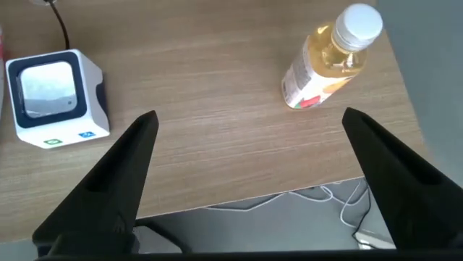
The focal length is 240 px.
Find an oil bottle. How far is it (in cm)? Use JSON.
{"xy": [329, 59], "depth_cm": 24.1}
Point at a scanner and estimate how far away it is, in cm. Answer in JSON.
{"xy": [55, 98], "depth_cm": 29.9}
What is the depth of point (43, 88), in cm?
29.9
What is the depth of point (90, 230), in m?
0.063
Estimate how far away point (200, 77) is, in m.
0.384
